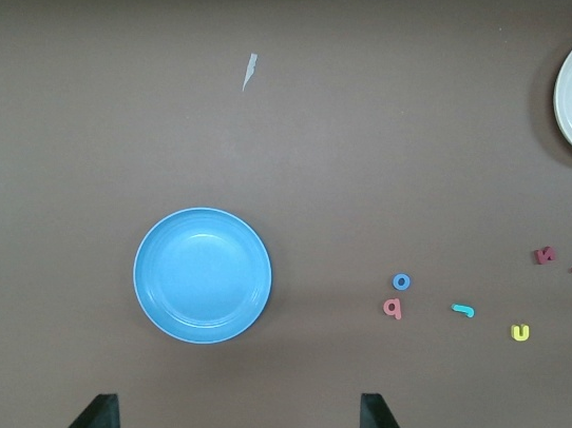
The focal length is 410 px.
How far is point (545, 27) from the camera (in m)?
0.58
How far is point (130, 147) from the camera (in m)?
0.59
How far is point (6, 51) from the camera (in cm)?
57.8
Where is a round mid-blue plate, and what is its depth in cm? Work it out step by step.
Pixel: (202, 270)
Endpoints: (133, 275), (270, 275)
Apparent size = 270 - 133 = 137 px
True size ≈ 19.7 cm
Depth = focal length · true size / apparent size = 410 · 19.7 / 137 = 59.0 cm
